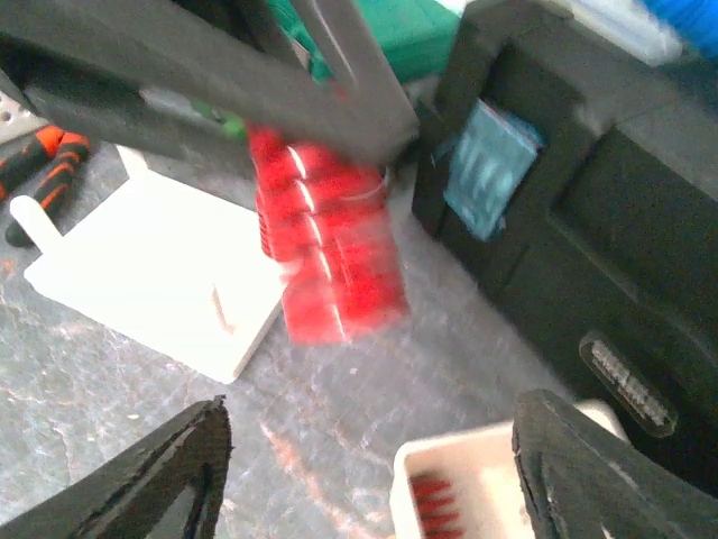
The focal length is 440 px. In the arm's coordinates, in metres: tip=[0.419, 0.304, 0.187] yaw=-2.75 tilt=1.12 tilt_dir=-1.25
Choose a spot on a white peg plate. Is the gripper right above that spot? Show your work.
White peg plate: at (158, 275)
Where the gripper would land: (318, 521)
Error right in the picture ≈ -0.118 m
Error up in the picture ≈ 0.143 m
Picture right, in the arm's axes = (cos(yaw), sin(yaw)) = (cos(-2.75), sin(-2.75)) = (-0.924, -0.382)
Picture up, in the arm's axes = (-sin(yaw), cos(yaw)) = (0.382, -0.924)
Move = error right * picture right + error up * picture up = -0.118 * (-0.924, -0.382) + 0.143 * (0.382, -0.924) = (0.164, -0.087) m
Target = tip + move = (0.419, 0.304) + (0.164, -0.087) = (0.583, 0.217) m
Length of the move = sqrt(0.164^2 + (-0.087)^2) = 0.186 m
Lined up (within 0.02 m)? 0.186 >= 0.02, so no
